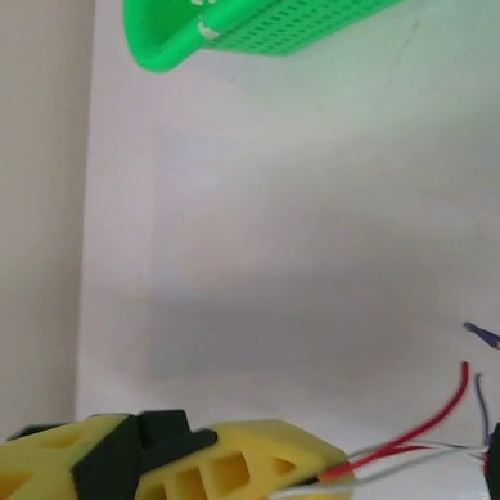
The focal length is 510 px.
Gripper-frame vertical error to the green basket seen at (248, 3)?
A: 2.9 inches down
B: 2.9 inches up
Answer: B
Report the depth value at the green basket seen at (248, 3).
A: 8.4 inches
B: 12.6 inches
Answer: A
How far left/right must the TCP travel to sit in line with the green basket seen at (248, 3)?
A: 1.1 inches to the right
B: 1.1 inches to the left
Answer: B
